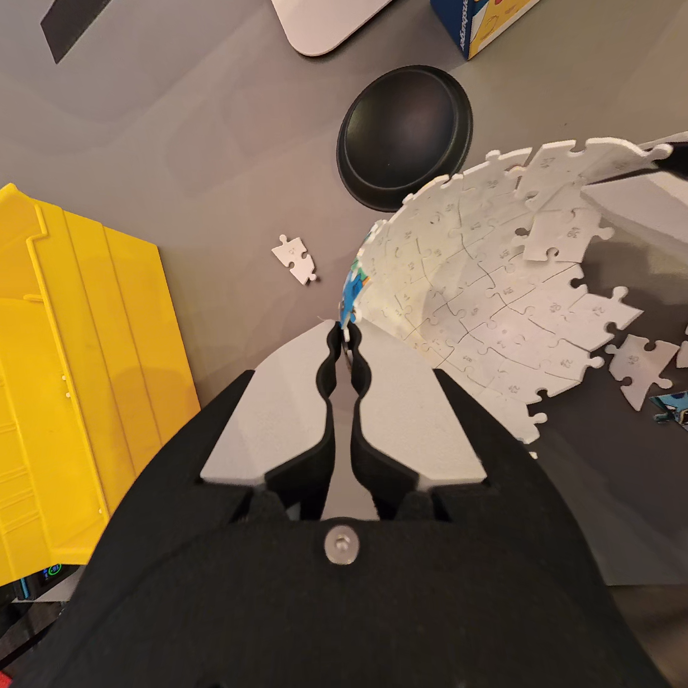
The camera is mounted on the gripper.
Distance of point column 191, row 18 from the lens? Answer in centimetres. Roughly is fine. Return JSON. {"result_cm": 24}
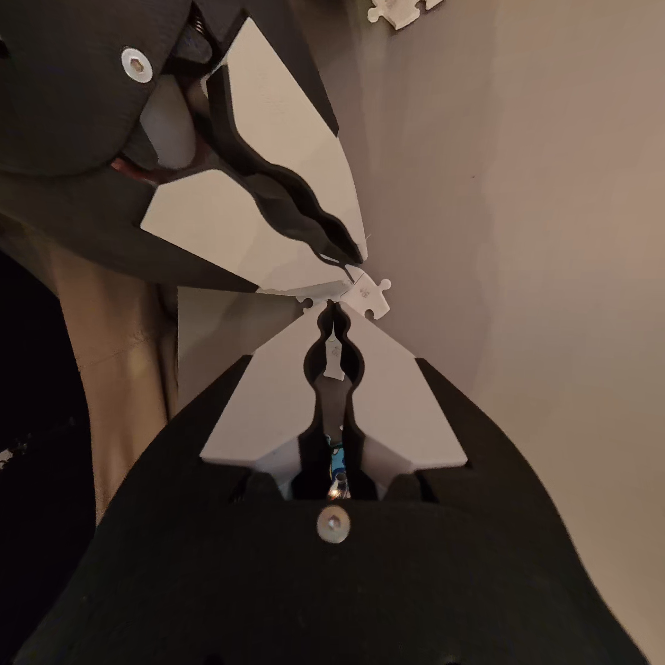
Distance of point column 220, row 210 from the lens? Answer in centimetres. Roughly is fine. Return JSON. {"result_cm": 9}
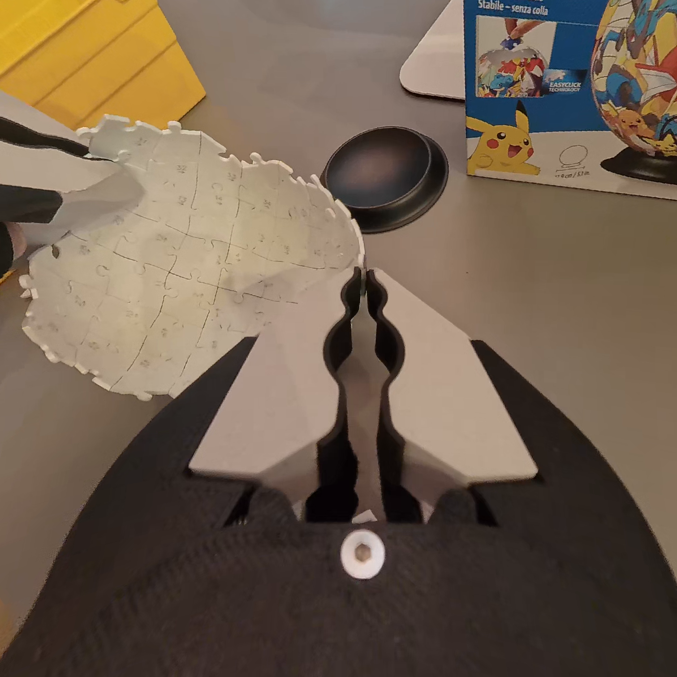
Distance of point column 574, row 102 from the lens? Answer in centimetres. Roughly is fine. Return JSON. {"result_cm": 15}
